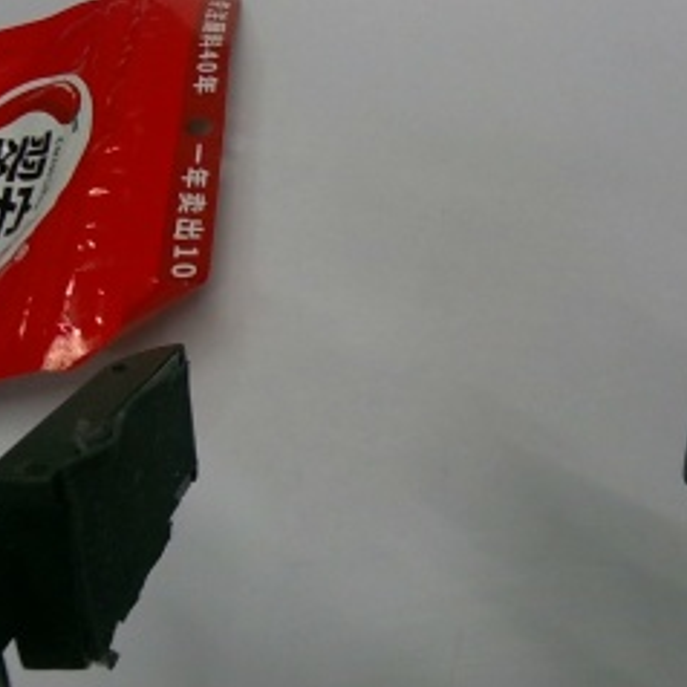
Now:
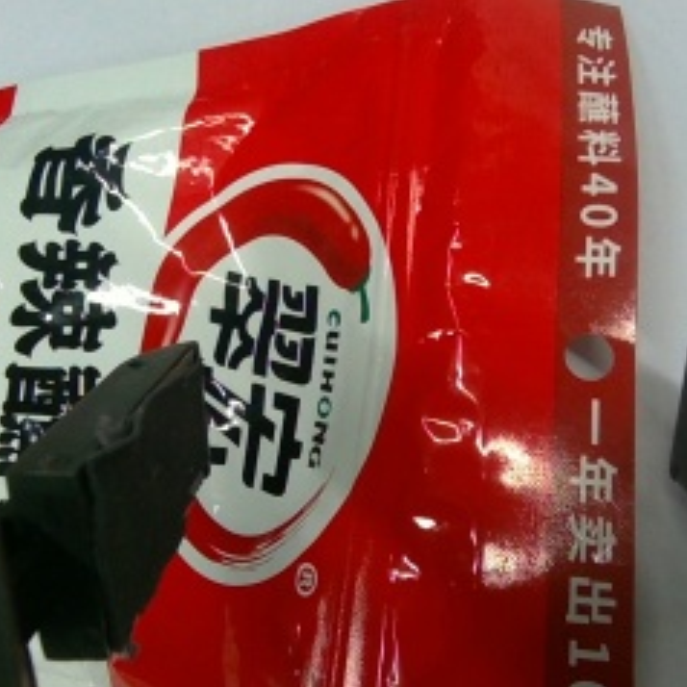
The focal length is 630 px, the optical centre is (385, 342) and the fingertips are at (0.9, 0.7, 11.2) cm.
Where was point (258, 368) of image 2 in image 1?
[9, 178]
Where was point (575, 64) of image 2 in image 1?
[205, 12]
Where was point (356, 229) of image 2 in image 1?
[75, 94]
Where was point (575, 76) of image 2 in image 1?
[204, 16]
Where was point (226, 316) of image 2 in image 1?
out of view
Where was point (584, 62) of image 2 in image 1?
[210, 11]
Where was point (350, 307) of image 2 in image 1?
[68, 130]
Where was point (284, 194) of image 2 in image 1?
[37, 91]
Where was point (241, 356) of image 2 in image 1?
out of view
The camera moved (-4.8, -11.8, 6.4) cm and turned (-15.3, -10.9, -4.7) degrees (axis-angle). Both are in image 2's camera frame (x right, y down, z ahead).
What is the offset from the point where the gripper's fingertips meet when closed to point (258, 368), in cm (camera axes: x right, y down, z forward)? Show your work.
Match in image 1: (9, 178)
Lens distortion: small
With the camera's turn undone = (9, 178) rotated by (15.3, 10.9, 4.7) degrees = (146, -22)
Parallax in y = -22 − 368 = -390 px
Pixels from centre = -22 − 342 = -364 px
Depth = (focal length × move down − pixels from centre × move ahead) ÷ parallax = (630 × (-11.8) − (-364) × 6.4) ÷ (-390) = (-7434 − (-2329.6)) ÷ (-390) = -5104.4 ÷ (-390) = 13.1 cm
Right of the camera = (x − centre x) × depth ÷ focal length = (258 − 385) × 13.1 ÷ 630 = -2.6 cm
Down from the camera = (y − centre y) × depth ÷ focal length = (368 − 342) × 13.1 ÷ 630 = 0.5 cm
Offset = (right, down, depth) − fingertips = (-2.6, 0.5, 13.1) − (0.9, 0.7, 11.2) = (-3.5, -0.2, 1.9) cm
Would the fingertips close on that exact spot? no
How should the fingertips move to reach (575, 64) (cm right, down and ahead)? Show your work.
Match in image 1: (205, 12)
Lens distortion: small
With the camera's turn undone = (205, 12) rotated by (15.3, 10.9, 4.7) degrees = (346, -238)
Parallax in y = -238 − 64 = -302 px
Pixels from centre = -238 − 342 = -580 px
Depth = (focal length × move down − pixels from centre × move ahead) ÷ parallax = (630 × (-11.8) − (-580) × 6.4) ÷ (-302) = (-7434 − (-3712)) ÷ (-302) = -3722 ÷ (-302) = 12.3 cm
Right of the camera = (x − centre x) × depth ÷ focal length = (575 − 385) × 12.3 ÷ 630 = 3.7 cm
Down from the camera = (y − centre y) × depth ÷ focal length = (64 − 342) × 12.3 ÷ 630 = -5.4 cm
Offset = (right, down, depth) − fingertips = (3.7, -5.4, 12.3) − (0.9, 0.7, 11.2) = (2.8, -6.1, 1.1) cm
Would the fingertips close on that exact spot? no
